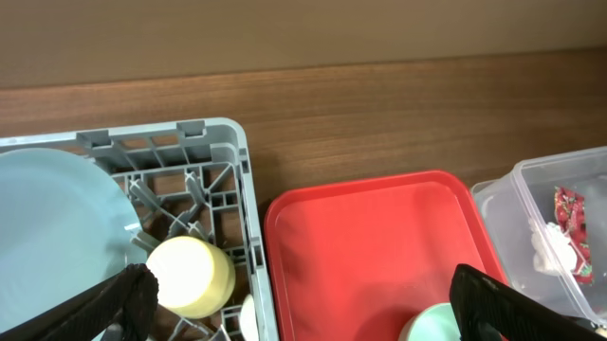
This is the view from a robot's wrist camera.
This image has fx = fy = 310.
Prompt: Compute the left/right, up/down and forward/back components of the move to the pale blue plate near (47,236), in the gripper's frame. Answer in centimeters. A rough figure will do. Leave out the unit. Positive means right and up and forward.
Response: -22, -9, 14

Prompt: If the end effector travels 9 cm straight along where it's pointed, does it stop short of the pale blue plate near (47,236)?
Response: Yes

